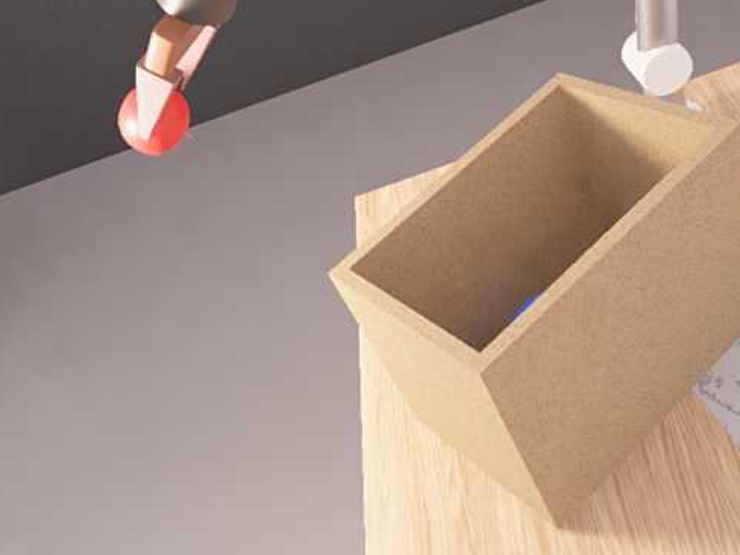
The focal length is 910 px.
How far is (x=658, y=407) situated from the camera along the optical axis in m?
0.81

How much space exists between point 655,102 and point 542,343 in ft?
0.83

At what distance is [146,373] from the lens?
2.60 metres

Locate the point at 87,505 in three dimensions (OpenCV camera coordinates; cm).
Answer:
(-71.9, 58.0, 231.7)

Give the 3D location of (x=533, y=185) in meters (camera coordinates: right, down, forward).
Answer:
(0.159, -0.089, 0.885)

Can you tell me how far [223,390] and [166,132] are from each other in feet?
5.14

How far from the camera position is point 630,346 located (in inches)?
29.38

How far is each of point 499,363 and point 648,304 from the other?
16.2 centimetres

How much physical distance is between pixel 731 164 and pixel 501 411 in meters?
0.28

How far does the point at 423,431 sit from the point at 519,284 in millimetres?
178

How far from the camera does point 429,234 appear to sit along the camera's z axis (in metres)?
0.83

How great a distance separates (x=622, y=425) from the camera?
78.4 cm

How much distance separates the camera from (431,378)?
765 mm

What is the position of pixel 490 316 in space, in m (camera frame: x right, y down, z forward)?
(0.122, 0.039, 0.920)

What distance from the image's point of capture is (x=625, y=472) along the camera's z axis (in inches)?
31.53

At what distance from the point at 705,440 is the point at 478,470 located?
0.21 meters

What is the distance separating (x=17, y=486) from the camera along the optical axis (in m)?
2.48

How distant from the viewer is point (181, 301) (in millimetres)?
2776
